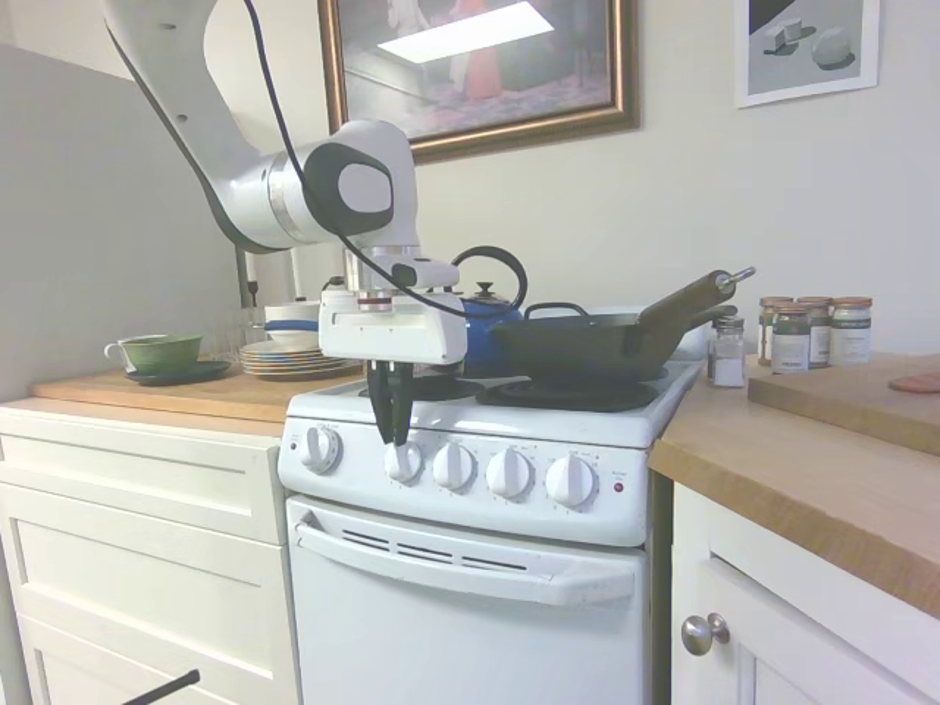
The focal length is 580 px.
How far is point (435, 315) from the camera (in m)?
0.588
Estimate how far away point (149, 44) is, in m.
0.465
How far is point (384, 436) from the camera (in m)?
0.671
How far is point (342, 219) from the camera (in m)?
0.536
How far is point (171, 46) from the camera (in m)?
0.474
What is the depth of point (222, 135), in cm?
56.3
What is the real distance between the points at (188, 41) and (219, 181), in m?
0.123
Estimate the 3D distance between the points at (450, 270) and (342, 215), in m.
0.131
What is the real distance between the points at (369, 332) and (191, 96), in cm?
28.1
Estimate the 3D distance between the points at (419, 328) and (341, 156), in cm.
18.4
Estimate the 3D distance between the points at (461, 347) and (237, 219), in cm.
25.6
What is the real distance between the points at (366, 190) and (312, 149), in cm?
5.9
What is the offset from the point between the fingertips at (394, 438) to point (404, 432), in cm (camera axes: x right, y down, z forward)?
1.2, -0.7, -0.2
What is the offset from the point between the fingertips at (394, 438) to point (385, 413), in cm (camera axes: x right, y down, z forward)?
-0.9, -3.0, -1.0
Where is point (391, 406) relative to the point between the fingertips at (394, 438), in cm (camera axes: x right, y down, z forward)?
-0.1, -3.9, -1.9
